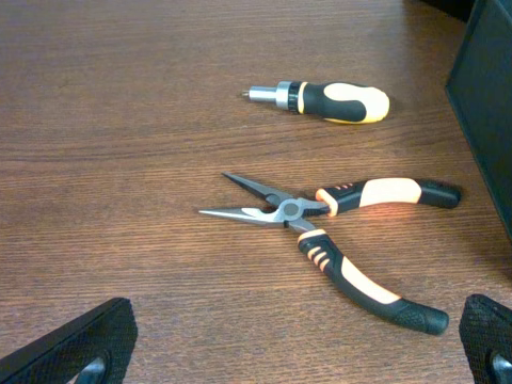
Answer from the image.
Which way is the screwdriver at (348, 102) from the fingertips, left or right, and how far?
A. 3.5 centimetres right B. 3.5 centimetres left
A
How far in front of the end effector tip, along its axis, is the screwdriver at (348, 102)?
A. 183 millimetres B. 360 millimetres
A
